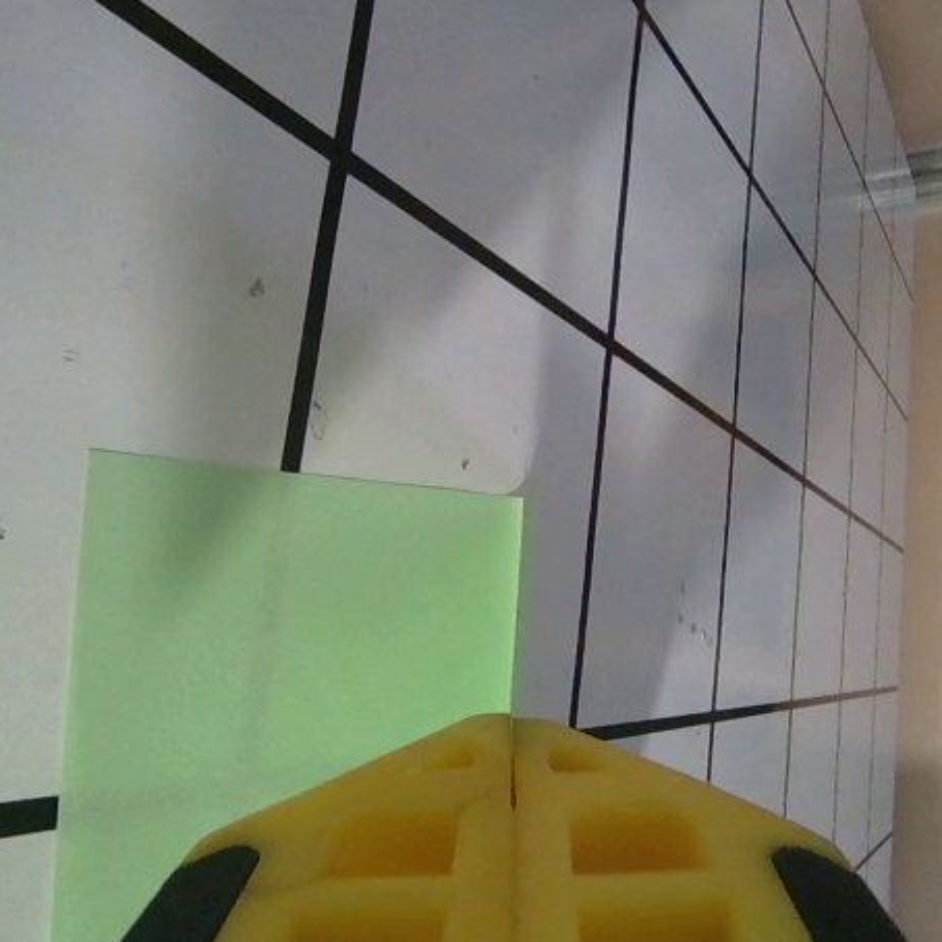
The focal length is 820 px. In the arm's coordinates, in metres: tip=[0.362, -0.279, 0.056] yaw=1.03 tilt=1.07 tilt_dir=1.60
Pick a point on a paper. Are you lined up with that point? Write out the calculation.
Paper: pixel (279, 627)
Where the gripper would land, going straight down: (239, 702)
Offset right in the picture ≈ 0.007 m
Offset up in the picture ≈ 0.010 m
Picture right, in the arm's axes = (cos(yaw), sin(yaw)) = (cos(1.03), sin(1.03)) = (0.515, 0.857)
Picture up, in the arm's axes = (-sin(yaw), cos(yaw)) = (-0.857, 0.515)
Move = offset right × picture right + offset up × picture up = 0.007 × (0.515, 0.857) + 0.010 × (-0.857, 0.515) = (-0.005, 0.011) m
Target = tip + move = (0.362, -0.279) + (-0.005, 0.011) = (0.357, -0.268) m
Length of the move = √((-0.005)² + 0.011²) = 0.012 m
Lined up (within 0.02 m)? 0.012 < 0.02, so yes
